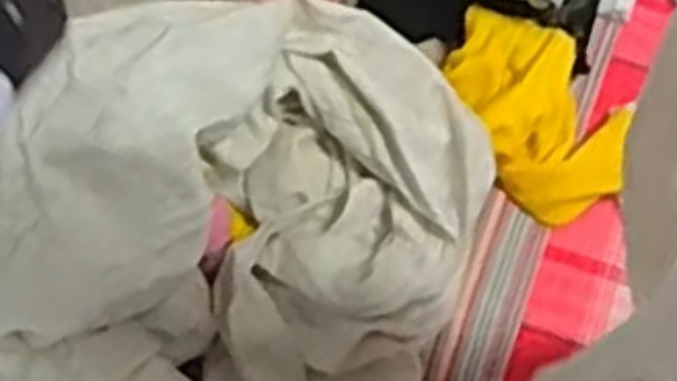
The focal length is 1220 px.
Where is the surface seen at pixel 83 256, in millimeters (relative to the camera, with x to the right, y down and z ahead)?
(-172, 44, 814)

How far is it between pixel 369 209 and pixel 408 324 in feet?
0.302

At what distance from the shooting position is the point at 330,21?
0.894 meters

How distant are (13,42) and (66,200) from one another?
2.092ft

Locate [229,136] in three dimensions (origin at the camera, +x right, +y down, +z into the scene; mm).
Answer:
(-78, -38, 875)

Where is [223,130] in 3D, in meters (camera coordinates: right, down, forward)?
(-0.082, -0.042, 0.866)

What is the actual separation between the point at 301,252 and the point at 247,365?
9.2 cm

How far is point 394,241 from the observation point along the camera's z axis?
894mm

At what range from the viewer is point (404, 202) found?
0.894 m

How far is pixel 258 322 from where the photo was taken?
2.876 feet

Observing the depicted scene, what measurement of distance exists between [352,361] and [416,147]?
164 mm

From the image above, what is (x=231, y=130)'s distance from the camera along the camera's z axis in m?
0.872

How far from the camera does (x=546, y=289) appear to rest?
100.8 cm

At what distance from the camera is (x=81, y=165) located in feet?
2.698

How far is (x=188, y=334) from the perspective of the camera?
2.975 ft

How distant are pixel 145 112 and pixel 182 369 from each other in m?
0.207

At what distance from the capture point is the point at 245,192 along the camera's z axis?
3.075 ft

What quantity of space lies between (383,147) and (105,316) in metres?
0.232
